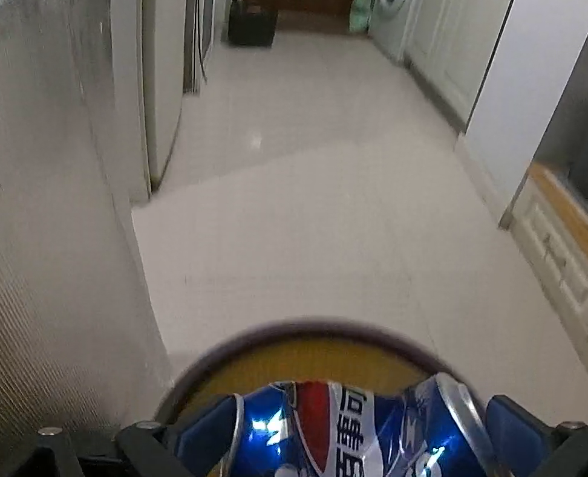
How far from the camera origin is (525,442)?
0.102 m

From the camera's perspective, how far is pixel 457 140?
1711 millimetres

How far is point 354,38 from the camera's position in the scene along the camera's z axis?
8.493 ft

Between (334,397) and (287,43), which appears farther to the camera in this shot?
(287,43)

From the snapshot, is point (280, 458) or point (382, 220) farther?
point (382, 220)

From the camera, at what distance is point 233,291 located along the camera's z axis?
3.356ft

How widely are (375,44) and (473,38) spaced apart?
44.38 inches

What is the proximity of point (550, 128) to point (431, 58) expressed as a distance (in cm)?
99.2

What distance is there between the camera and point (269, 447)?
11.1cm

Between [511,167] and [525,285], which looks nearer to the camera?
[525,285]

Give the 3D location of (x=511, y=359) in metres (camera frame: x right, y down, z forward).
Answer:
(0.502, 0.275, 0.934)

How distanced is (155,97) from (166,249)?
393 millimetres

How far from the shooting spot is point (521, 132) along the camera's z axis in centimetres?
120.4

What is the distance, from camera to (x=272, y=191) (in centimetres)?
131.8

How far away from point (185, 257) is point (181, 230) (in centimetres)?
9.9

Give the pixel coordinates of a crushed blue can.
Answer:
(357, 454)

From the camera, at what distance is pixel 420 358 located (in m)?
0.322

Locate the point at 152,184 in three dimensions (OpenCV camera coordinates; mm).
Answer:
(-404, -161, 1242)
